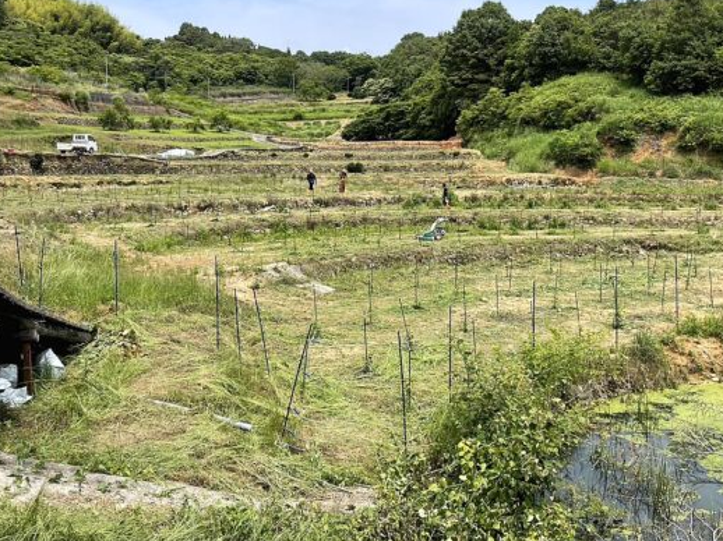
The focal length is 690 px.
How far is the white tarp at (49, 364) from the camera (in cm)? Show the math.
Opposite edges: (50, 348), (50, 379)
Actual size ≈ 33.8 cm
Apparent size = 379 - 348 = 31 px
Depth = focal length · actual size / apparent size = 690 · 33.8 / 31 = 752.3 cm
